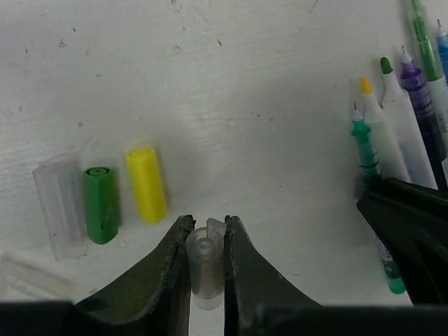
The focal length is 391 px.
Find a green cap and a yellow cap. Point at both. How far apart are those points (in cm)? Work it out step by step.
Green cap: pixel (102, 203), depth ≈ 15.8 cm
Yellow cap: pixel (146, 185), depth ≈ 16.1 cm
Difference across the image ≈ 1.9 cm
Depth difference = 16.1 - 15.8 = 0.3 cm
Distance = √(difference across the image² + depth difference²) = √(1.9² + 0.3²) = 1.9 cm
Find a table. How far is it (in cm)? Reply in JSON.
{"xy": [210, 35], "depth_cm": 15.3}
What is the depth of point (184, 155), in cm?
16.8
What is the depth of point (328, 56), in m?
0.169
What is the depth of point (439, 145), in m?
0.196
